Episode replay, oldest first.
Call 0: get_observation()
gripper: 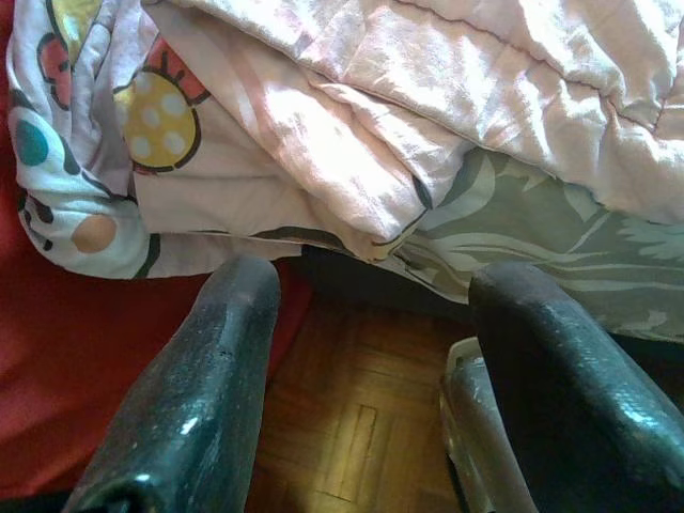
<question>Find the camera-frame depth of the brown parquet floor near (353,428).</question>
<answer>Approx. 24.2 inches</answer>
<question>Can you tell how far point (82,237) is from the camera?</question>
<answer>Approx. 12.1 inches</answer>
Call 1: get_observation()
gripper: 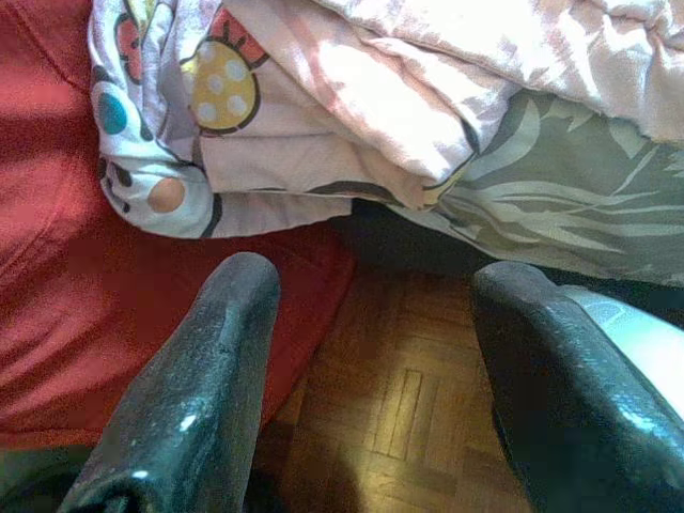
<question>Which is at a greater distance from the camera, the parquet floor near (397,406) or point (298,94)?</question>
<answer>The parquet floor near (397,406)</answer>
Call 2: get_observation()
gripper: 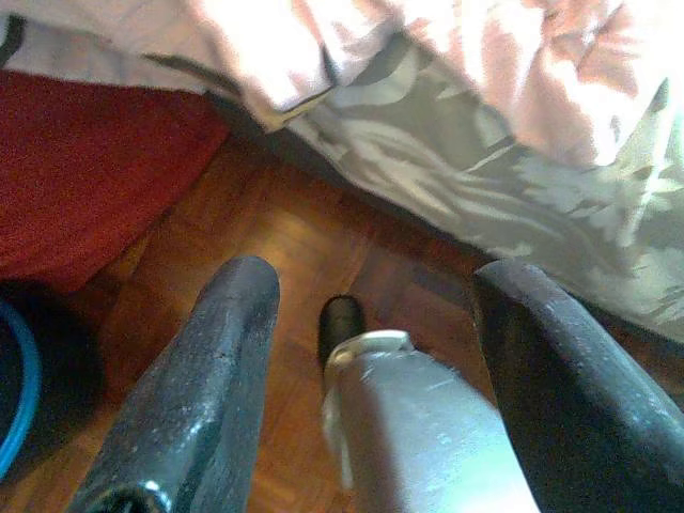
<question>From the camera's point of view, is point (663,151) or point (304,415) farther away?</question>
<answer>Point (304,415)</answer>
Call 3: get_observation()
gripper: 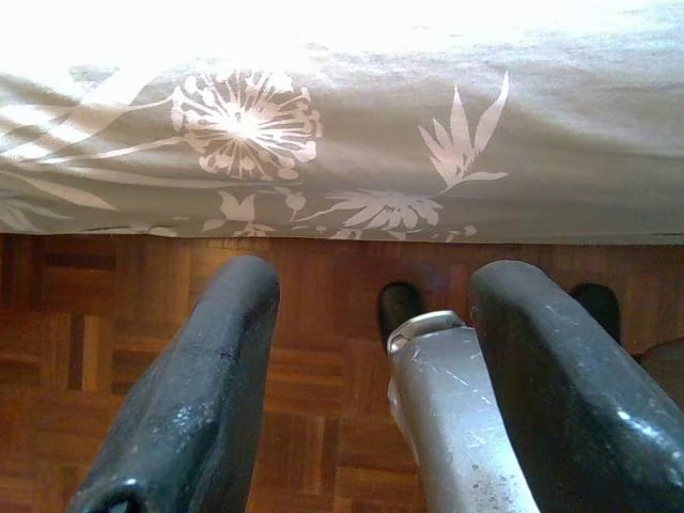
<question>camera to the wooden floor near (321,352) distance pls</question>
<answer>Approx. 27.4 inches</answer>
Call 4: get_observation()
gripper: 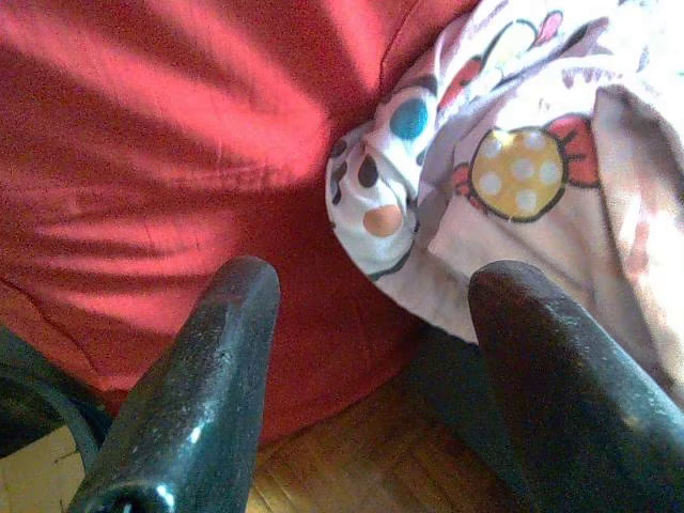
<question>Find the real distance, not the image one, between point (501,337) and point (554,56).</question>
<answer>Approx. 13.3 inches</answer>
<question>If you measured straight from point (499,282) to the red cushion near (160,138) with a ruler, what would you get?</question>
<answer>Approx. 7.1 inches</answer>
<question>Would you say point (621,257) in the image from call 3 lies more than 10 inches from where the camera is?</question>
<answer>Yes</answer>
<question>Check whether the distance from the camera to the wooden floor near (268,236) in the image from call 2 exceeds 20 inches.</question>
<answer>Yes</answer>
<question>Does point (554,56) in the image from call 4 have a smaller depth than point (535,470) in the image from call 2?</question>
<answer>No</answer>
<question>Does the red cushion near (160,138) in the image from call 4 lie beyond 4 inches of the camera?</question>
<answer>Yes</answer>
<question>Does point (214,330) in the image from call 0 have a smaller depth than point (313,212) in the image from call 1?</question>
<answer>Yes</answer>
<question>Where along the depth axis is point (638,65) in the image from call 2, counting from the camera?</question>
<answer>Approx. 8.1 inches</answer>
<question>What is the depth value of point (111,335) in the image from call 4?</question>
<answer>Approx. 12.9 inches</answer>
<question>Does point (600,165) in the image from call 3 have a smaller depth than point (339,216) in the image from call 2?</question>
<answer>Yes</answer>
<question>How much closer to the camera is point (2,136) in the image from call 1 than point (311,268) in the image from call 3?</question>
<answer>16.1 inches</answer>
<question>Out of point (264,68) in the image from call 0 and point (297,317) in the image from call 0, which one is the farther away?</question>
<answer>Point (297,317) in the image from call 0</answer>
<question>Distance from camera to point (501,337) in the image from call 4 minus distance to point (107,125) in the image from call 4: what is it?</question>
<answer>Approx. -3.9 inches</answer>
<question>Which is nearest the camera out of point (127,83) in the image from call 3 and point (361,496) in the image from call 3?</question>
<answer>Point (127,83) in the image from call 3</answer>
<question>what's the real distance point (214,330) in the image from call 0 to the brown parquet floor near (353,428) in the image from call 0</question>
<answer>Approx. 23.5 inches</answer>
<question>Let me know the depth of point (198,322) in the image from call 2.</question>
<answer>Approx. 2.7 inches</answer>
